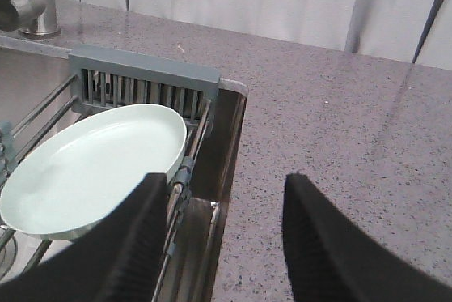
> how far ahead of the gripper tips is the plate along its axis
25.0cm
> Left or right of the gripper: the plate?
left
